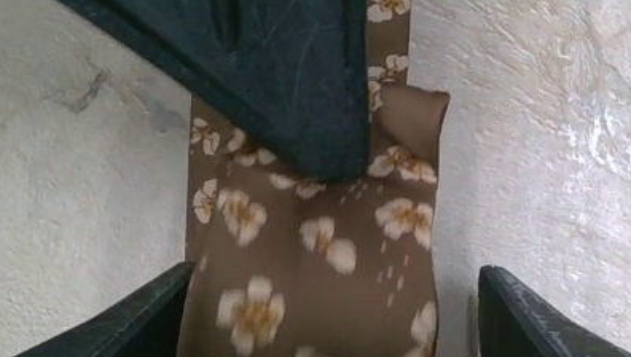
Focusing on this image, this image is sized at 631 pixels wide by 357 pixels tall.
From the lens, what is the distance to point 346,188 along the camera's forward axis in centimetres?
12.6

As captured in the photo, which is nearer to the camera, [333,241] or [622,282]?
[333,241]

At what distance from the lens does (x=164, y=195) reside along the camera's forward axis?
16.5cm

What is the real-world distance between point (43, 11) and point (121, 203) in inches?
2.09

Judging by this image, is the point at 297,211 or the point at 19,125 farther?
the point at 19,125

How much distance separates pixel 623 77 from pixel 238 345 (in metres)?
0.12

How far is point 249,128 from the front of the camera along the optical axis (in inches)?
4.83

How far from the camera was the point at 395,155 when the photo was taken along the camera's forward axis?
0.13 m

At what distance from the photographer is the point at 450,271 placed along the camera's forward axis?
0.16m

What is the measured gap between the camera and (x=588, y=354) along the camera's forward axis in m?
0.09

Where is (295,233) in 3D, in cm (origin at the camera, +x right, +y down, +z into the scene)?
(-0.3, 1.0, 12.3)

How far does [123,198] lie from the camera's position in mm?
165

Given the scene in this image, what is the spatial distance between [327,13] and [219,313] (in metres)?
0.05

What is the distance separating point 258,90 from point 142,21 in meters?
0.02

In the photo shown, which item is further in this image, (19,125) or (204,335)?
(19,125)

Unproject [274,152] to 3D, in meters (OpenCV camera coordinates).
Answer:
(-0.007, -0.005, 0.126)

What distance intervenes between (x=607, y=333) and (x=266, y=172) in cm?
9.0

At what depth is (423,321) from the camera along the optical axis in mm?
116

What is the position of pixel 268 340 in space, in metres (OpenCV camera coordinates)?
(-0.007, 0.026, 0.113)

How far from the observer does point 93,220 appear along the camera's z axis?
0.536ft

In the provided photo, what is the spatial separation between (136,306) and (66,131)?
0.07 metres
